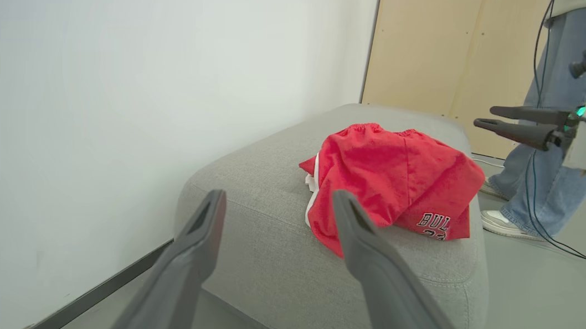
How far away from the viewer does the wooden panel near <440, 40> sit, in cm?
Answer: 177.6
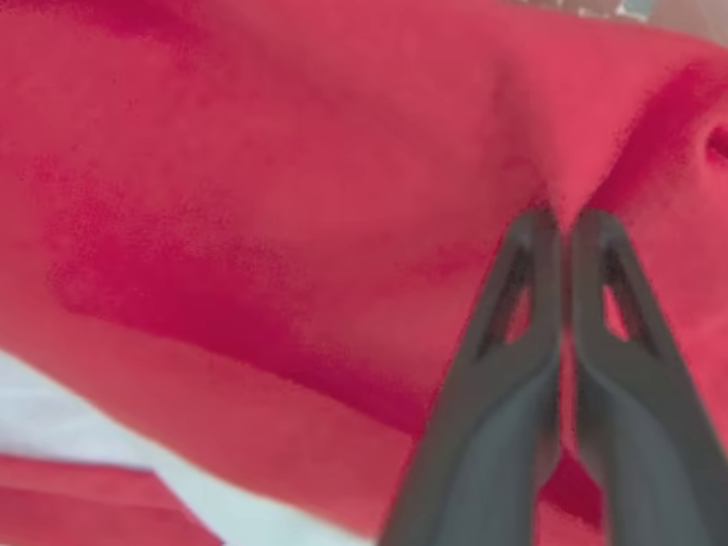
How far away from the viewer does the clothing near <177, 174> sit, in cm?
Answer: 15.0
